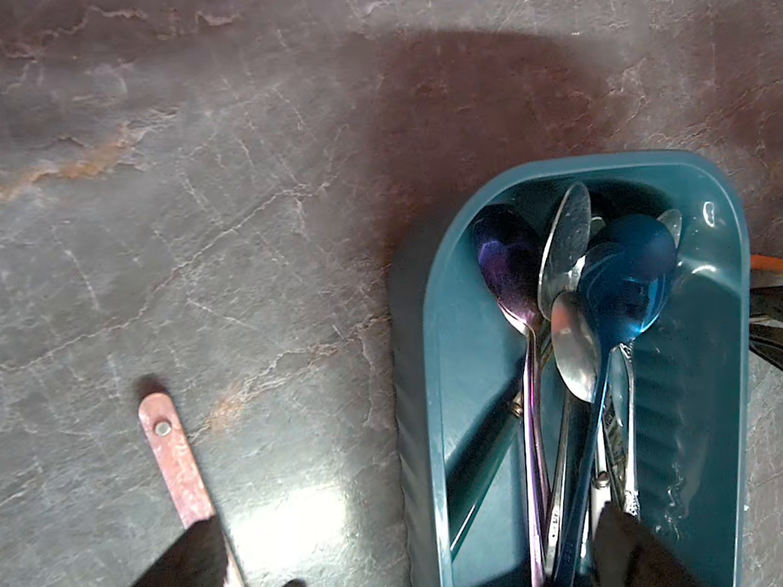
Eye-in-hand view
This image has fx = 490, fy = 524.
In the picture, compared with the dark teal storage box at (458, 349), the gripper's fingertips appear lower.
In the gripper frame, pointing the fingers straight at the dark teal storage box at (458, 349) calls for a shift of 0.022 m right and 0.053 m down.
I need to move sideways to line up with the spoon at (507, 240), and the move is 0.045 m right.
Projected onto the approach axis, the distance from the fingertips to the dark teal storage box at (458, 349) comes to 0.131 m.
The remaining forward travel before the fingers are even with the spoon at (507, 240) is 0.148 m.
